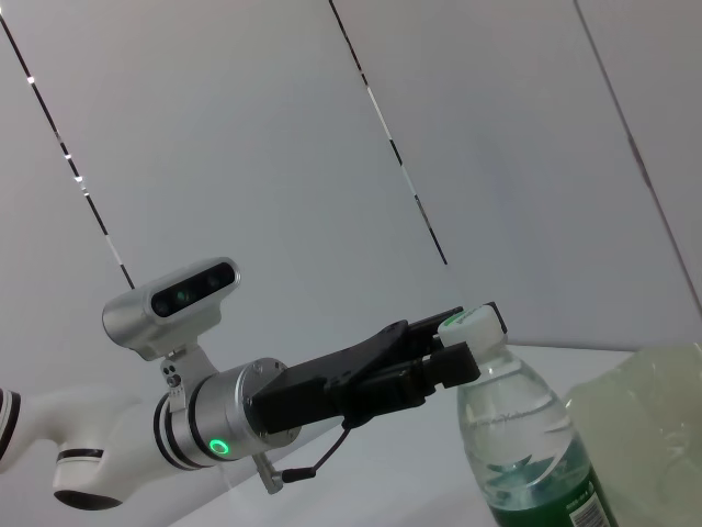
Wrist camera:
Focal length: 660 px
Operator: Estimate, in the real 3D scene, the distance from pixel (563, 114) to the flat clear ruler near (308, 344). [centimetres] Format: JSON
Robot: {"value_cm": null}
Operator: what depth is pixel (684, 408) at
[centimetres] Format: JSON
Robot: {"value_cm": 48.6}
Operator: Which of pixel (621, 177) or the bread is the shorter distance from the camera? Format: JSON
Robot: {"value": null}
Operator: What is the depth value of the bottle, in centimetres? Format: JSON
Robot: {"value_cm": 34.6}
